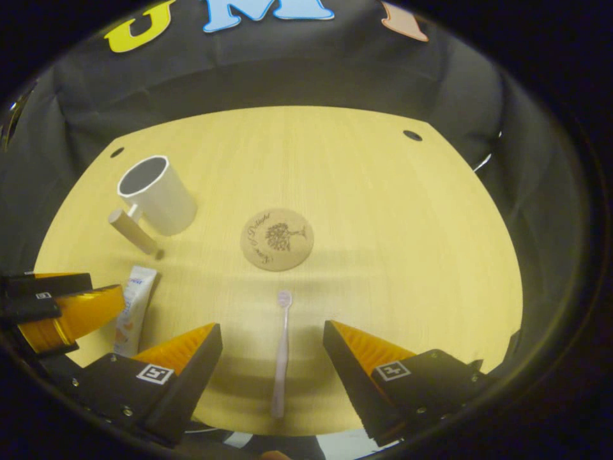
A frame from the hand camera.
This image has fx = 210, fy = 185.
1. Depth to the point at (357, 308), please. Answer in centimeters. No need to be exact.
17 cm
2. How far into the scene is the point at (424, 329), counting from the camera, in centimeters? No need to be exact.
16 cm
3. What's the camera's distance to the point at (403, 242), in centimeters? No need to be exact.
21 cm
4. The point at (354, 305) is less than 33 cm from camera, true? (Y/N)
Y
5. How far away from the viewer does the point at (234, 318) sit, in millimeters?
157 mm
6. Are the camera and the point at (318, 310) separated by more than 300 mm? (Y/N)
N
